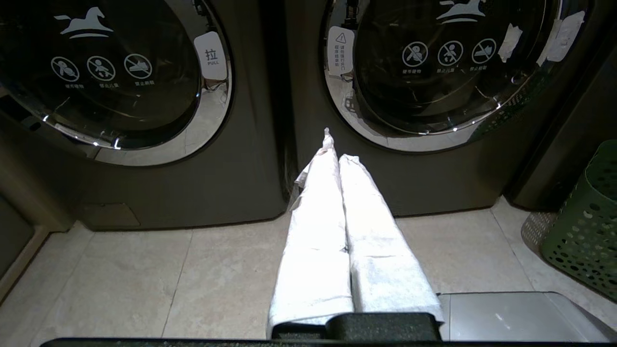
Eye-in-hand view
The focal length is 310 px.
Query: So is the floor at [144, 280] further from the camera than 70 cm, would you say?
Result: Yes
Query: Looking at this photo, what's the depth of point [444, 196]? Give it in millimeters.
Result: 999 mm.
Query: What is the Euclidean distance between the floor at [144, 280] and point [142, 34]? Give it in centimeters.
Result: That's roughly 70.4 cm.
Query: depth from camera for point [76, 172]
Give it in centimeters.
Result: It's roughly 85.2 cm from the lens.
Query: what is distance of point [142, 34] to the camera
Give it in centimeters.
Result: The camera is 61.3 cm from point [142, 34].
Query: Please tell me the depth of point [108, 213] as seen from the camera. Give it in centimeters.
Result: Somewhere near 97.6 cm.
